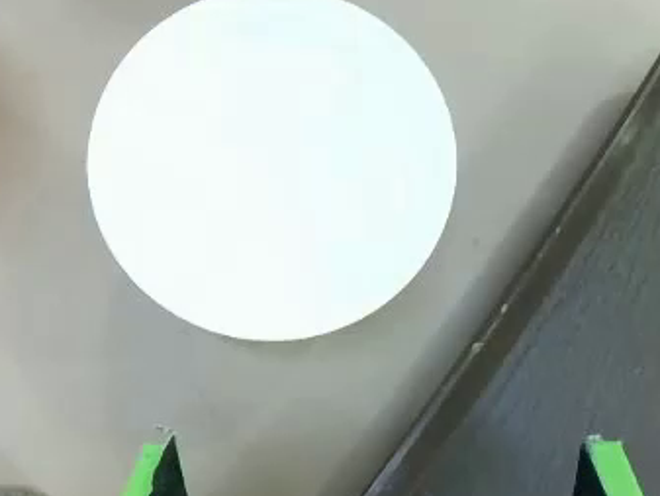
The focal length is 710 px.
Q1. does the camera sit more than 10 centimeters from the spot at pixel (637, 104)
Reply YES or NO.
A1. YES

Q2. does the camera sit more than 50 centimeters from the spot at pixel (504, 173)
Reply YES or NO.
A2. NO

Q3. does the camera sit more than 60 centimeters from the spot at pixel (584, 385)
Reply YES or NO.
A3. NO

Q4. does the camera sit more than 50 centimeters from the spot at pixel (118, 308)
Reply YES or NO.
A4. NO

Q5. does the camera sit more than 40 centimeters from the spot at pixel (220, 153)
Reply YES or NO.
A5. NO

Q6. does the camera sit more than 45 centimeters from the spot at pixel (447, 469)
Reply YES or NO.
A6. NO

